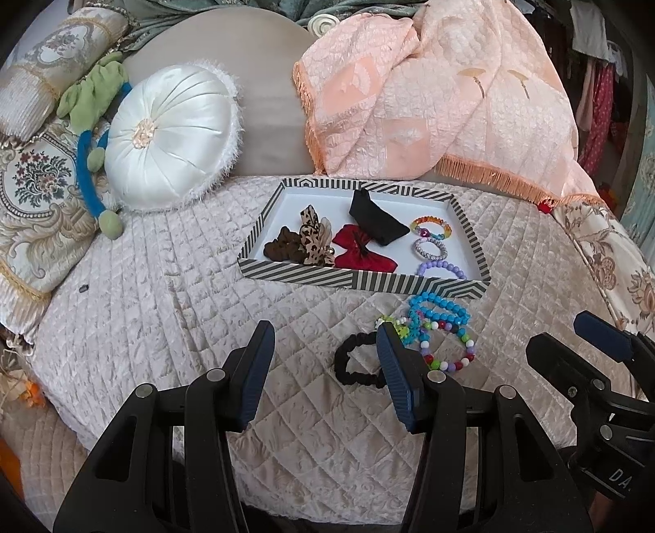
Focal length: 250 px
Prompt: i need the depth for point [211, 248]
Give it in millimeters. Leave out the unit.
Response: 382

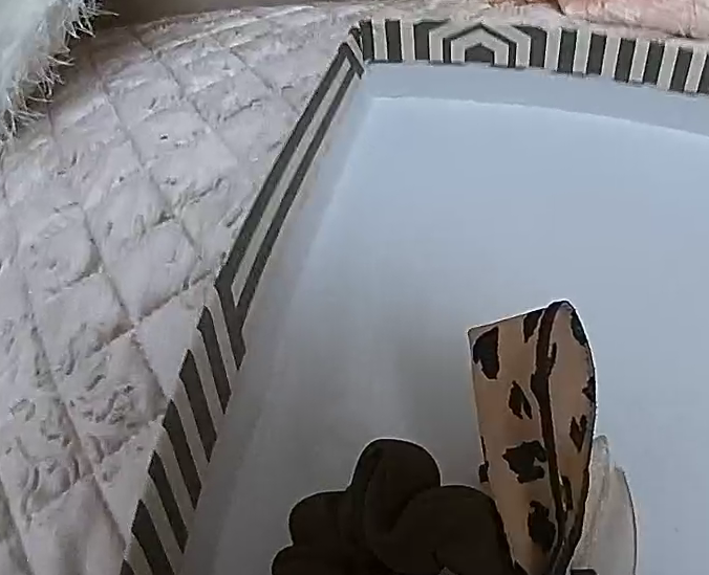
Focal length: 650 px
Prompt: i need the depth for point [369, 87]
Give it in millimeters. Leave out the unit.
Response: 238

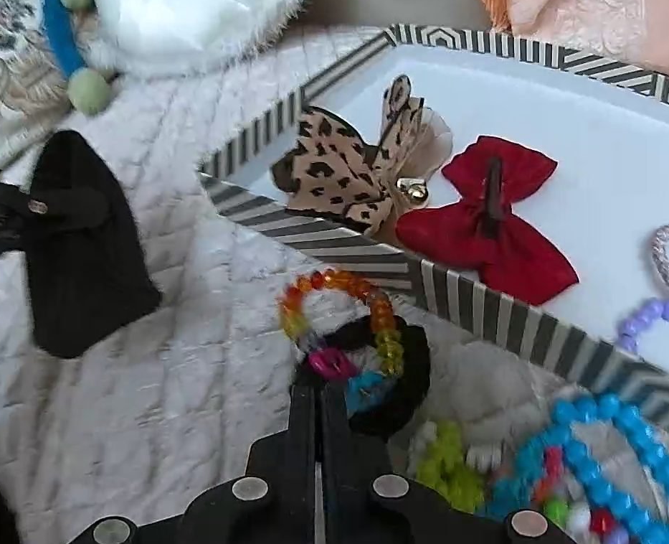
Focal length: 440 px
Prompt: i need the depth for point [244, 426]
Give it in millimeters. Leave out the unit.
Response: 171

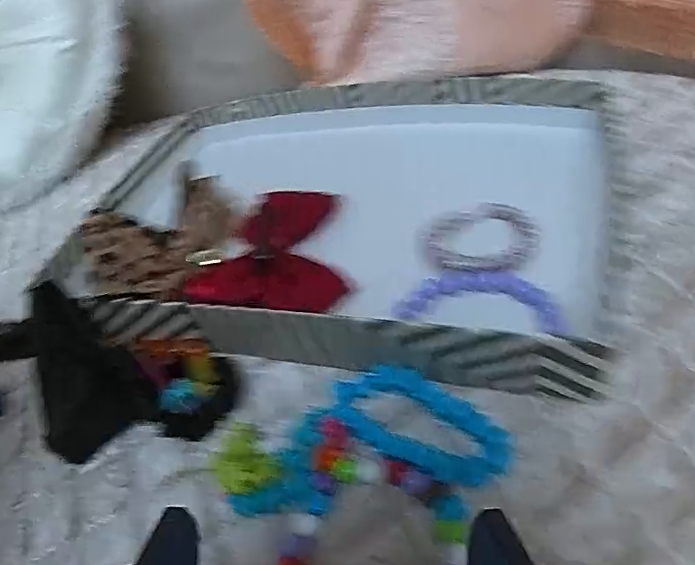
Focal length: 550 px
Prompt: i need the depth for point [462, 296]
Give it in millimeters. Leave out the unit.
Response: 251

